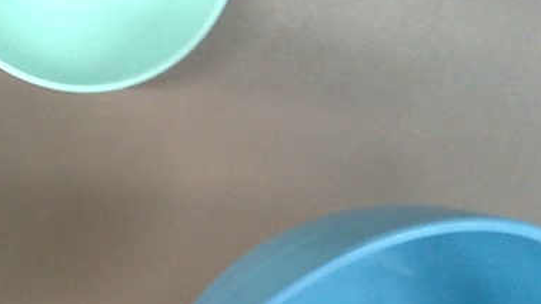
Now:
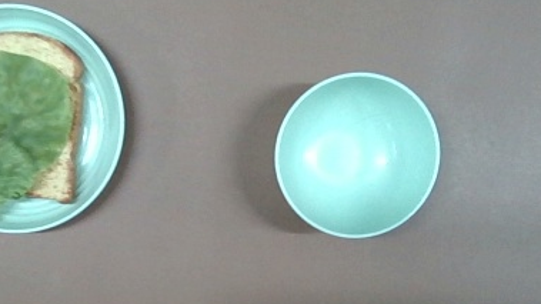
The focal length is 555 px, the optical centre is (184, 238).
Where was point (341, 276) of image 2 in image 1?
[82, 151]
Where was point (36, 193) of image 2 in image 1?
out of view
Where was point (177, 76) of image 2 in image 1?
out of view
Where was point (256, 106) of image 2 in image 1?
out of view
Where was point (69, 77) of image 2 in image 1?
out of view
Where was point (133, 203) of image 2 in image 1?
out of view
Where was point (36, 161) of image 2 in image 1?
out of view
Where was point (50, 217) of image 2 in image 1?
out of view
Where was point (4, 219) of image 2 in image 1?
out of view
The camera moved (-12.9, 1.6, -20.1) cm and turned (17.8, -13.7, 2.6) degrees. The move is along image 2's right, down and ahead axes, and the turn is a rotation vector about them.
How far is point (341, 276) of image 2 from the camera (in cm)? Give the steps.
Match in image 1: (82, 151)
Lens distortion: small
Corrected for the turn = (82, 151) rotated by (-17.8, 13.7, -2.6) degrees = (217, 327)
Parallax in x = 217 - 341 = -124 px
Pixels from centre = 217 - 184 = 33 px
Depth = (focal length · move right - pixels from centre · move ahead) / parallax = (555 · (-12.9) - 33 · (-20.1)) / (-124) = (-7159.5 - (-663.3)) / (-124) = -6496.2 / (-124) = 52.4 cm
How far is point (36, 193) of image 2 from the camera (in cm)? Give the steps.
Match in image 1: out of view, so can't triangulate
Depth by eye ≈ 49.2 cm
